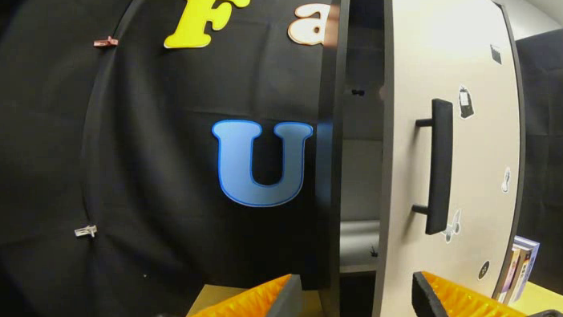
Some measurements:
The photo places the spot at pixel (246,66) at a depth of 81.5cm.
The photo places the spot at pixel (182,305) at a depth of 81.1cm.
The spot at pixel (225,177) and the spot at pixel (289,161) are 21.2cm apart.
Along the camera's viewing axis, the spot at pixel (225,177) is 80.7cm out.
